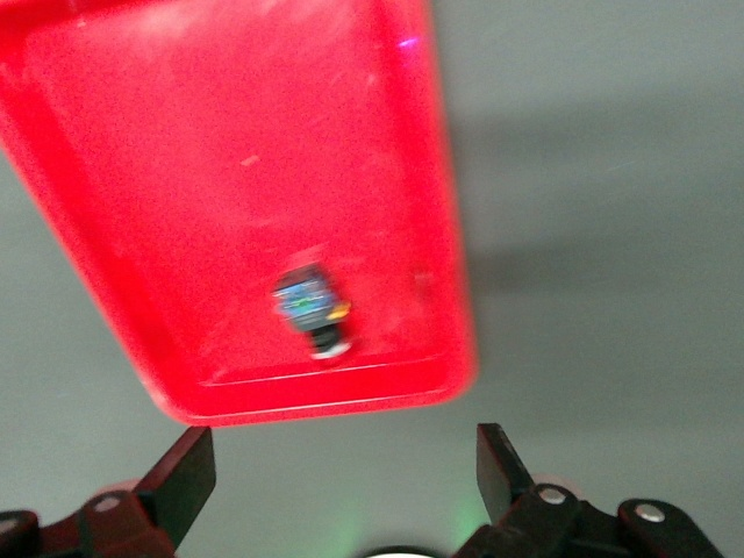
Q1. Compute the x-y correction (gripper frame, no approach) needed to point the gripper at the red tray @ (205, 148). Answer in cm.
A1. left 10.4 cm / up 14.1 cm

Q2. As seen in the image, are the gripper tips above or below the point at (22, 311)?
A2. below

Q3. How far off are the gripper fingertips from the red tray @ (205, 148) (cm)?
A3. 23.0 cm

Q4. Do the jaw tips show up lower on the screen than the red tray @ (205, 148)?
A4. yes

